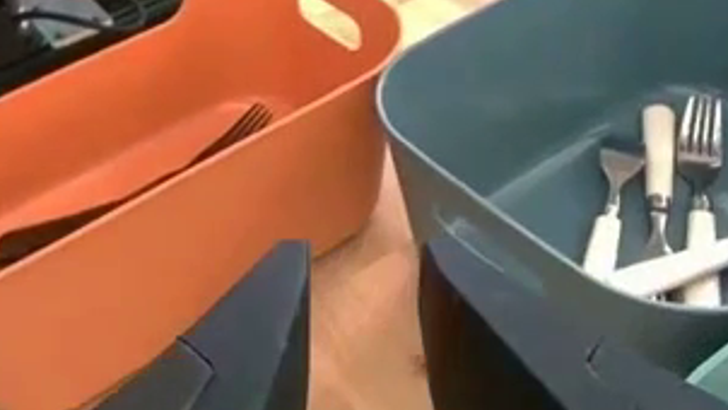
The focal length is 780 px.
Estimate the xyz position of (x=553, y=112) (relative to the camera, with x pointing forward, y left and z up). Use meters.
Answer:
(0.461, -0.108, 0.054)

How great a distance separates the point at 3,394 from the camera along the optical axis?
342mm

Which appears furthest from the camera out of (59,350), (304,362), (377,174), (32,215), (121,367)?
(32,215)

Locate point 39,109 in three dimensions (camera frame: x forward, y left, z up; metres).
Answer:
(0.452, 0.194, 0.057)

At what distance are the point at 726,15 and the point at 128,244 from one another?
369mm

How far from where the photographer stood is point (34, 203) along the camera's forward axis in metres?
0.472

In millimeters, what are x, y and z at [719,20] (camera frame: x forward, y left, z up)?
(476, -211, 111)

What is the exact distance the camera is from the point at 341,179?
0.395 metres

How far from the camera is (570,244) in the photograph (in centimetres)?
42.5

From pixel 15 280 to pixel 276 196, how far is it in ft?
0.401

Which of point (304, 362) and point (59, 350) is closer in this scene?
point (304, 362)

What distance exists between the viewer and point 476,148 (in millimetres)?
429

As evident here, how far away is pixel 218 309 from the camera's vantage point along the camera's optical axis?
83 millimetres

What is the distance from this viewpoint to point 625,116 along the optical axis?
49.3 cm

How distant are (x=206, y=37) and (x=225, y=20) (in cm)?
1.7

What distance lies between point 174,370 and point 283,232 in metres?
0.323

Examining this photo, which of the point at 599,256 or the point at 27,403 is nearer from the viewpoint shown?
the point at 27,403

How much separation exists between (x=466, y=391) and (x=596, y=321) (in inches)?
8.18

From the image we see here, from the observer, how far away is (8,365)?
0.326 metres

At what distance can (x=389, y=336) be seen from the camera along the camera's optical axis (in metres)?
0.400

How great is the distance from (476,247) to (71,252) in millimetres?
162

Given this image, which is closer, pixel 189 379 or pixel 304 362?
pixel 189 379

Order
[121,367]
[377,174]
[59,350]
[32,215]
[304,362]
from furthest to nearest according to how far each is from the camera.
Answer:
[32,215]
[377,174]
[121,367]
[59,350]
[304,362]
